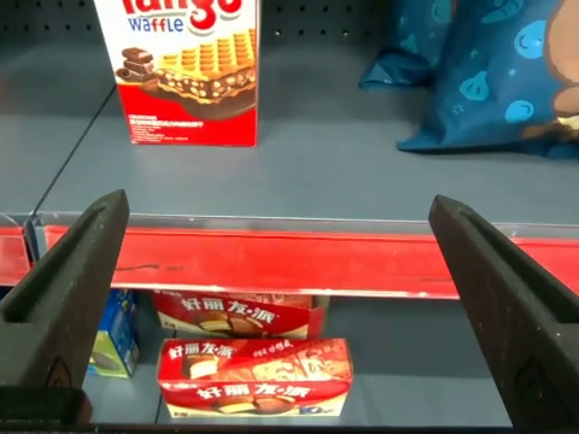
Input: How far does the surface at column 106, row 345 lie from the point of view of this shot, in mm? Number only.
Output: 504
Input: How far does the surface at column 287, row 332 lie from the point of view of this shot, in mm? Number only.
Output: 584
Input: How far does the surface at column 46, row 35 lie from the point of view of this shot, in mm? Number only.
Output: 434
